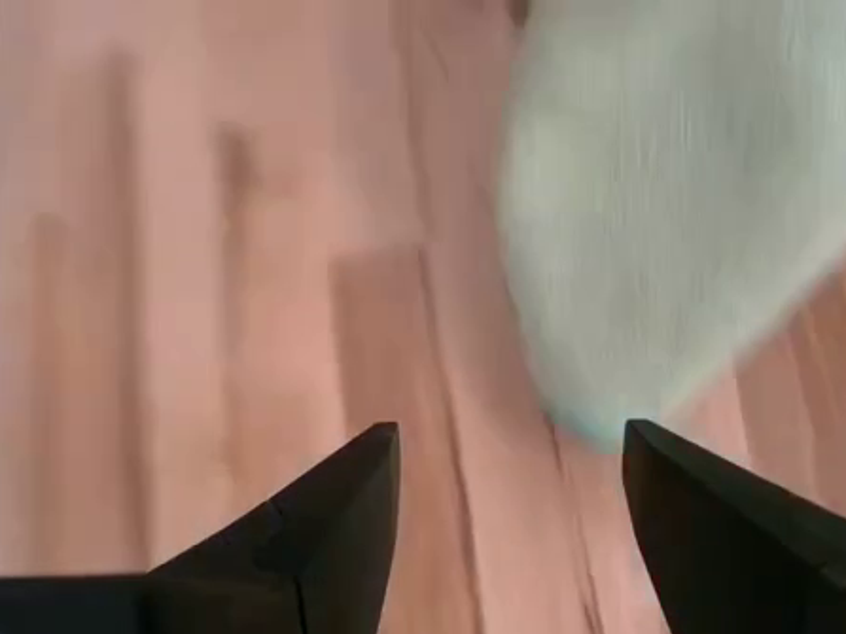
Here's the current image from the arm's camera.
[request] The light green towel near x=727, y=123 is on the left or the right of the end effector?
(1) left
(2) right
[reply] (2)
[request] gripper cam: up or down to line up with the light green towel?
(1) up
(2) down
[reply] (1)
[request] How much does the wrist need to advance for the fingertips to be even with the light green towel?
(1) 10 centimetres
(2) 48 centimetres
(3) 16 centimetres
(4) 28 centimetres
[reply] (1)
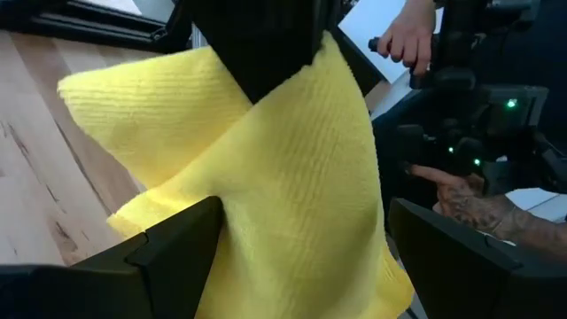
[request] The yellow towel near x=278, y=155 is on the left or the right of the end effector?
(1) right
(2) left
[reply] (2)
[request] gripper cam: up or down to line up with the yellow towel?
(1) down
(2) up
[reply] (2)
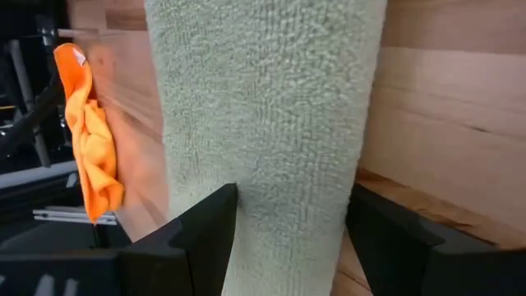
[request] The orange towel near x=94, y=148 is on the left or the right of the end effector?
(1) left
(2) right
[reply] (1)
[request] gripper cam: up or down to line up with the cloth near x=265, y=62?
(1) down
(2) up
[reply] (2)
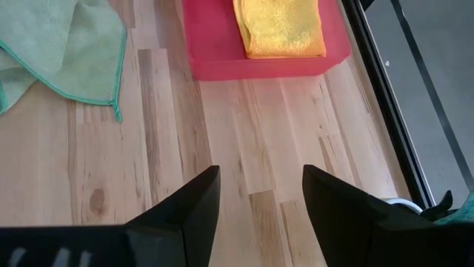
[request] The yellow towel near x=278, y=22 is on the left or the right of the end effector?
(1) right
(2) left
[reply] (1)
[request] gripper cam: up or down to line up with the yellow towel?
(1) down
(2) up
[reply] (2)
